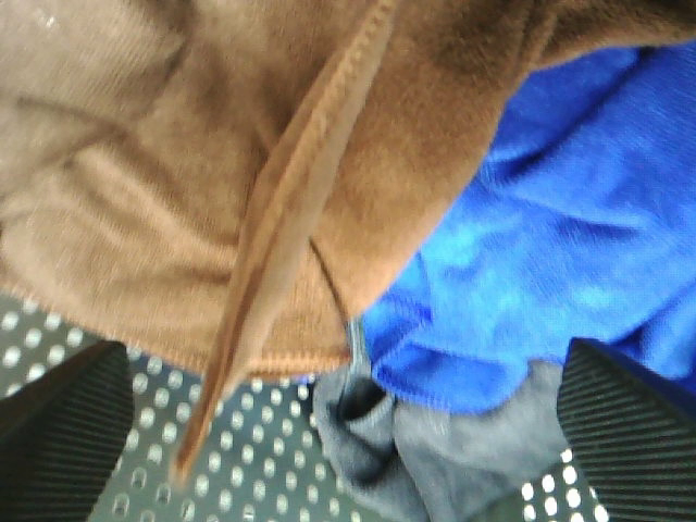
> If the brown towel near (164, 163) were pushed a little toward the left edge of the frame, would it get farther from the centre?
Yes.
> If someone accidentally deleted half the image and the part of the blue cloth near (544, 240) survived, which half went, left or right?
Left.
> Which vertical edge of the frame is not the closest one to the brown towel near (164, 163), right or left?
Right.
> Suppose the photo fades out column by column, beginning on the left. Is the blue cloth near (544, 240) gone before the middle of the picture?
No.
